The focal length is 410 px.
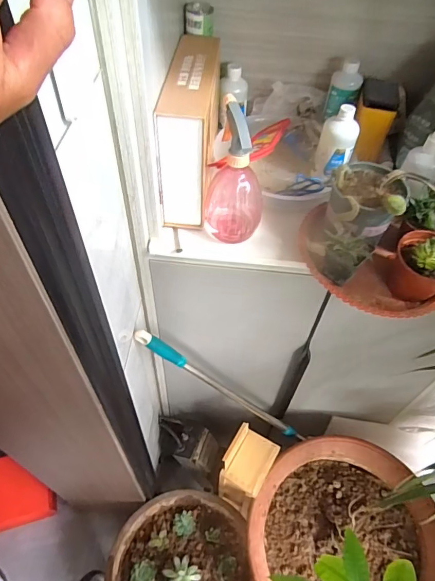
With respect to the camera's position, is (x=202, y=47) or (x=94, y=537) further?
(x=94, y=537)

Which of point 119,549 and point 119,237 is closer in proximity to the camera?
point 119,237

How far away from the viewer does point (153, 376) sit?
3.148ft

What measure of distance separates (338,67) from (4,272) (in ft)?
2.264

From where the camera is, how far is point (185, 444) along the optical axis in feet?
3.539

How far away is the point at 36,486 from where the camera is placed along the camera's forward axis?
112.8 centimetres

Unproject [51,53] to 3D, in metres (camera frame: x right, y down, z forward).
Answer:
(-0.079, -0.112, 0.192)

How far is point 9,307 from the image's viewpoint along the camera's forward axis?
0.352m

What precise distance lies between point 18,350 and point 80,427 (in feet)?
0.748

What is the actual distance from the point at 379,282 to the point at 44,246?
47.1cm

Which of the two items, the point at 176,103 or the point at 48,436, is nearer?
the point at 176,103

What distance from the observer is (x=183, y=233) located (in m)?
0.643

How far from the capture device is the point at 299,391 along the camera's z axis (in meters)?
0.957

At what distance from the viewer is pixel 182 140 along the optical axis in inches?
21.00

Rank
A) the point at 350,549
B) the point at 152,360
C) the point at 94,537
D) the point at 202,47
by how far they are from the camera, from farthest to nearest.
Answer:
the point at 94,537 → the point at 152,360 → the point at 202,47 → the point at 350,549

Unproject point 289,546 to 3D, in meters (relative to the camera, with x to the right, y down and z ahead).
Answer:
(0.165, 0.583, 0.924)

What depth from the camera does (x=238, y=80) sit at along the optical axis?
0.741 m

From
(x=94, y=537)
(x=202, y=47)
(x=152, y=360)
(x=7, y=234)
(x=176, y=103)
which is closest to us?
(x=7, y=234)

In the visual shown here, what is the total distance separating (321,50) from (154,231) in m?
0.468

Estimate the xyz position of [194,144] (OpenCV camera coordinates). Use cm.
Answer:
(-3.1, -19.1, 53.4)

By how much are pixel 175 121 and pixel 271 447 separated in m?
0.776

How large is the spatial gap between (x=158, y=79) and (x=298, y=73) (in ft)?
1.198

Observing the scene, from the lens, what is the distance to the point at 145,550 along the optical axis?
952 millimetres
